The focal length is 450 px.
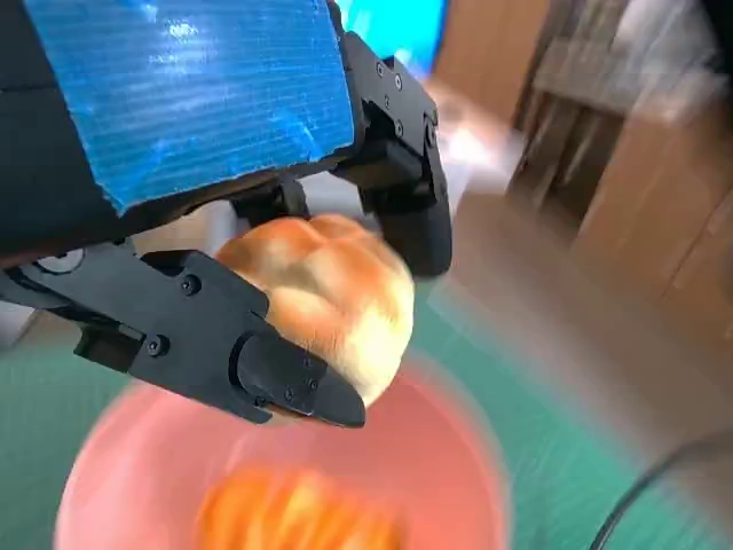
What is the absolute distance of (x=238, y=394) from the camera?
0.319ft

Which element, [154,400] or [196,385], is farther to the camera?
[154,400]

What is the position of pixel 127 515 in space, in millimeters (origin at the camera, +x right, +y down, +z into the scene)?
(-108, 108, 202)

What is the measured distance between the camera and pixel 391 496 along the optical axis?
0.859 feet

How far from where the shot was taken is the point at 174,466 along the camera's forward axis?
0.240 metres

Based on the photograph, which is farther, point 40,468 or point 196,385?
point 40,468

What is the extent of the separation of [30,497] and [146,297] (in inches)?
11.70

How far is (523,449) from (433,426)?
6.64 inches

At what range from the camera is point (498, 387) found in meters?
0.453

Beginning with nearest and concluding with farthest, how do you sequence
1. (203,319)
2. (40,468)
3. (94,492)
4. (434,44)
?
(203,319) → (94,492) → (40,468) → (434,44)

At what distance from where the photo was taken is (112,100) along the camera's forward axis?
0.051 m

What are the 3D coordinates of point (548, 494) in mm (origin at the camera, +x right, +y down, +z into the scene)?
(143, 169, 348)

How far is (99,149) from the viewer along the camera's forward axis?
51mm

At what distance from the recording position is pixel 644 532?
33.3 cm

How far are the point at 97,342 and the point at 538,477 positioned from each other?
0.370 m

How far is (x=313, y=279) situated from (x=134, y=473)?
6.39 inches

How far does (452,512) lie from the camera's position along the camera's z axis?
232mm
